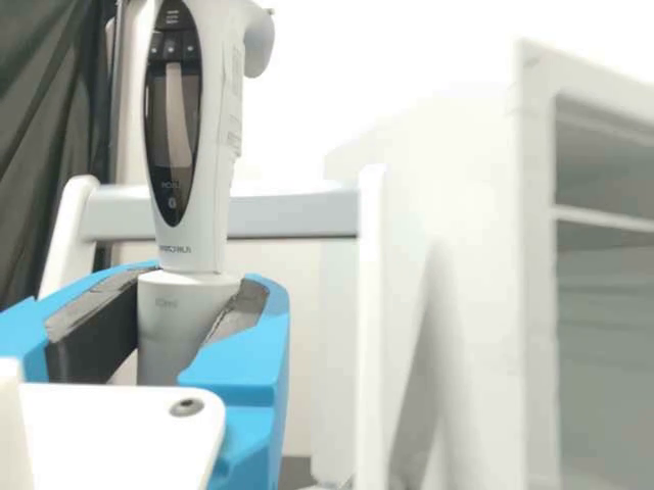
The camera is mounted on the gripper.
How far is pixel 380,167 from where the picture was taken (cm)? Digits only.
37.3
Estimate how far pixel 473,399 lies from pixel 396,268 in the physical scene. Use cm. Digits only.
14.9
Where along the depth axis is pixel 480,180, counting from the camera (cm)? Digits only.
34.6
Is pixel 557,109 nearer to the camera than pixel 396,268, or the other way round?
pixel 557,109
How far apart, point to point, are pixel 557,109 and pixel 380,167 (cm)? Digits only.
15.0
